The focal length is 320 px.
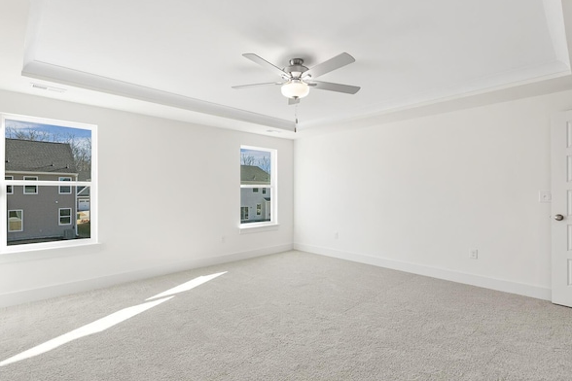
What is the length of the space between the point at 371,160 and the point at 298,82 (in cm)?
284

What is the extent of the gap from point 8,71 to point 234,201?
3.44 m

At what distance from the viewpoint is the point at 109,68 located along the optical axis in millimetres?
3061

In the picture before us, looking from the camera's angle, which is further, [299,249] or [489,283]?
[299,249]

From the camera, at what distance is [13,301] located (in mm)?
3343

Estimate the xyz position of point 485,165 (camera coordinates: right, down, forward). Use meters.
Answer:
(2.54, -0.32, 4.10)

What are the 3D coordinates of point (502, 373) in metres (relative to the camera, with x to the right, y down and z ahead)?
(1.45, 1.23, 2.19)

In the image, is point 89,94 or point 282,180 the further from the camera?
point 282,180

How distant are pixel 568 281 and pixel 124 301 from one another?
476cm

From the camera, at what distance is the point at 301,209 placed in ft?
21.1

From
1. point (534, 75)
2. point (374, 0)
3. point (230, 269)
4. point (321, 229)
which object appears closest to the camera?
point (374, 0)

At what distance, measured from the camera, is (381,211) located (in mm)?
5163

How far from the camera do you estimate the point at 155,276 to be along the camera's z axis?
4.46m

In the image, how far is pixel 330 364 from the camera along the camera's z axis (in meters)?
2.27

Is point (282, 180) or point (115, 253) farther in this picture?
point (282, 180)

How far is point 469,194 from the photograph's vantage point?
4.25 meters

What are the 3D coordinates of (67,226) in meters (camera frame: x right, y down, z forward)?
(-2.70, 0.45, 3.86)

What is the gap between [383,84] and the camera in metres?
3.59

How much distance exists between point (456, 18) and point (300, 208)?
458 centimetres

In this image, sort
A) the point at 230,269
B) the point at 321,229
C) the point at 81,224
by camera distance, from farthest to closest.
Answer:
the point at 321,229 → the point at 230,269 → the point at 81,224

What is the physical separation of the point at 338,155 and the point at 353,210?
1036mm

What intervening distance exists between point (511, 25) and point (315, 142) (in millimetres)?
3947

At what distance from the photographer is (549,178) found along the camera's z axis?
3645 mm
